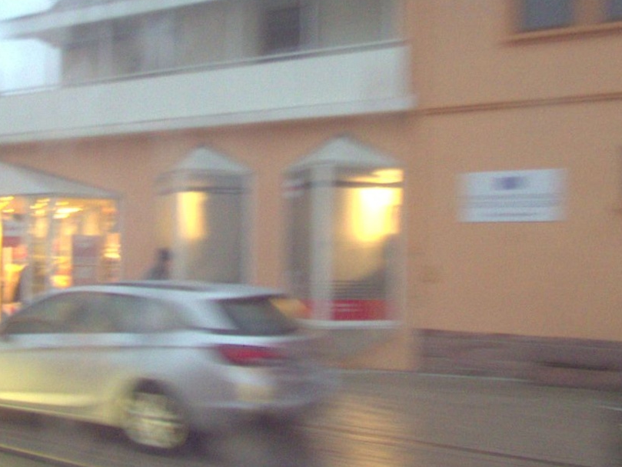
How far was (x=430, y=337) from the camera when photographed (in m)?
12.0

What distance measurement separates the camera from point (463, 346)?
11.9 m

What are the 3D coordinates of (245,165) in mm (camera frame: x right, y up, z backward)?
(-1092, 1087, -12846)

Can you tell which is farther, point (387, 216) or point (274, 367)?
point (387, 216)

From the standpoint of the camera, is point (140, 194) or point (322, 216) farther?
point (140, 194)

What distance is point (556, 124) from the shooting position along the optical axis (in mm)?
11648

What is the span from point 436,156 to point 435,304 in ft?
6.95

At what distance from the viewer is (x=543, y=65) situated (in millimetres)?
11743

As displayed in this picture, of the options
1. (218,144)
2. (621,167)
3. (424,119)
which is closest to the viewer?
(621,167)

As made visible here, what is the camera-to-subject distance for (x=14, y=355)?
7130mm

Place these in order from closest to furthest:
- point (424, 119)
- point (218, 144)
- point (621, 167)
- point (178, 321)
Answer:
point (178, 321), point (621, 167), point (424, 119), point (218, 144)

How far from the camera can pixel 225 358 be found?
6.19 metres

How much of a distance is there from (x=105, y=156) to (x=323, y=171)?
4.53 metres

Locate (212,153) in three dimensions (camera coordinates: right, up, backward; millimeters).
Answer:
(-1645, 1316, -12905)

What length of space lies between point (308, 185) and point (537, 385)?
426cm

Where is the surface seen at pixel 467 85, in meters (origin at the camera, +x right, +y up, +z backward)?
(2.17, 2.08, -12.00)

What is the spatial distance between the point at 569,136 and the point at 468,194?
1.45 metres

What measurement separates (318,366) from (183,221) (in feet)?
19.3

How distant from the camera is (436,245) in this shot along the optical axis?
474 inches

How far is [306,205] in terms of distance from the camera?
12.1 metres

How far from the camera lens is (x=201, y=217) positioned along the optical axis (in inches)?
488

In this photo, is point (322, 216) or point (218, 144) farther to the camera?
point (218, 144)

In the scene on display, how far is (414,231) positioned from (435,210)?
416 millimetres
